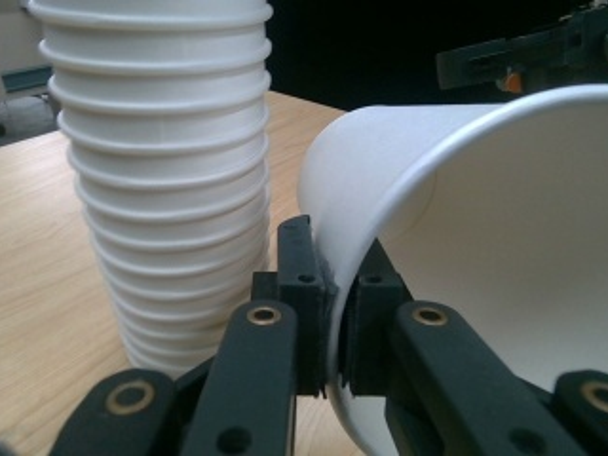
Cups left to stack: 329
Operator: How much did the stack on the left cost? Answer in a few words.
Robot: Can't tell from the photo.
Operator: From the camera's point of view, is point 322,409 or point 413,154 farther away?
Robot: point 322,409
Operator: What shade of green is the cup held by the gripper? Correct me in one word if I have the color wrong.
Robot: White
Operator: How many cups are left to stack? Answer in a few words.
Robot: 329 cups
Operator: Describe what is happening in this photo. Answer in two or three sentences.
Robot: A dark gripper is pinching the rim of a white cup that is tipped on its side. To the left, a tall stack of similar white cups stands on a light wooden surface. The background is mostly dark, with part of another mechanical device at the upper right.
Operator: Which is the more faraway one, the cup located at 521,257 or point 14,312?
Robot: point 14,312
